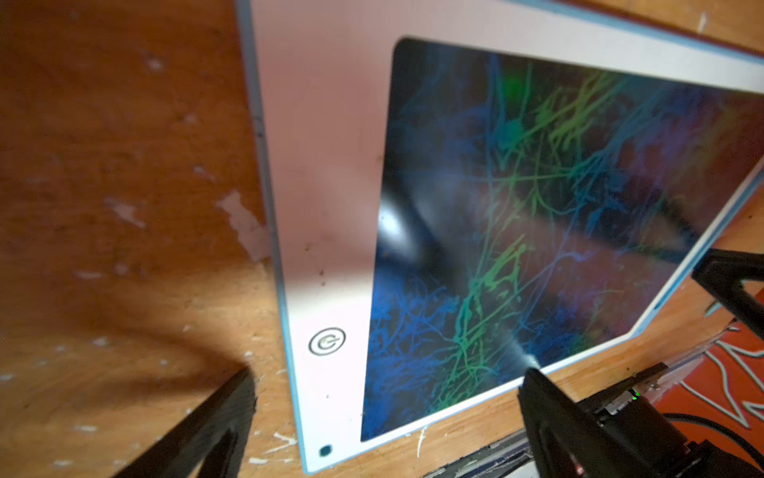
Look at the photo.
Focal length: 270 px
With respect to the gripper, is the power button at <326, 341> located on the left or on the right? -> Left
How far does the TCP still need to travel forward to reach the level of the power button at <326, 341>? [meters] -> 0.006 m
